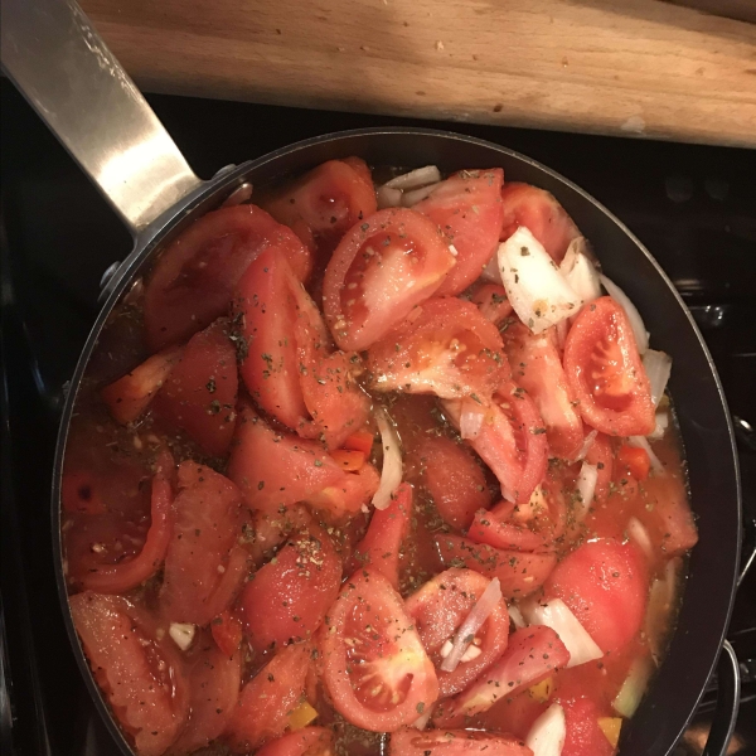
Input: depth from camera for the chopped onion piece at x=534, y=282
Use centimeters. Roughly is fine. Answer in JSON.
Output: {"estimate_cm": 45}
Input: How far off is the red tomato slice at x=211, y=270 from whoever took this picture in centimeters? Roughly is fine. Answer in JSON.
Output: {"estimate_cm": 41}
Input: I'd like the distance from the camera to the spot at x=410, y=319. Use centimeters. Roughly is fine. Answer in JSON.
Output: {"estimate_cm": 43}
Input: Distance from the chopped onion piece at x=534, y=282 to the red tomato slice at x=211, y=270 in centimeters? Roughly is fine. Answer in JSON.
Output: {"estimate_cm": 13}
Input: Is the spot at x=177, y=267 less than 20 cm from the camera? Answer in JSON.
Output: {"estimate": false}
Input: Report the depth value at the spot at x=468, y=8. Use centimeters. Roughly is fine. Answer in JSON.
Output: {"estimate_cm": 43}
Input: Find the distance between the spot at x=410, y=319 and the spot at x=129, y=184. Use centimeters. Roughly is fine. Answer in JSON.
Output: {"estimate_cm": 12}
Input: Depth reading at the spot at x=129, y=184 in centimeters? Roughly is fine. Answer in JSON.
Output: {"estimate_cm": 38}
